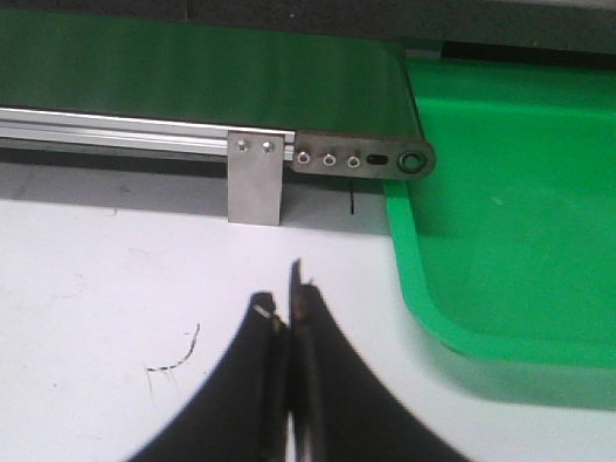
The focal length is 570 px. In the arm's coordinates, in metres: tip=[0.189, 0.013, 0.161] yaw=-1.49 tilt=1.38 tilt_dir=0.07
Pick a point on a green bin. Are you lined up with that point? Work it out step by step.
Green bin: pixel (537, 213)
Going straight down, the gripper lands: below the picture
Error right in the picture ≈ 0.176 m
Error up in the picture ≈ 0.237 m
Picture right, in the arm's axes = (cos(yaw), sin(yaw)) = (cos(-1.49), sin(-1.49)) = (0.081, -0.997)
Picture up, in the arm's axes = (-sin(yaw), cos(yaw)) = (0.997, 0.081)
Move = error right * picture right + error up * picture up = 0.176 * (0.081, -0.997) + 0.237 * (0.997, 0.081) = (0.251, -0.156) m
New position = tip + move = (0.189, 0.013) + (0.251, -0.156) = (0.440, -0.143) m
Length of the move = sqrt(0.251^2 + (-0.156)^2) = 0.296 m
Lined up (within 0.02 m)? 0.296 >= 0.02, so no
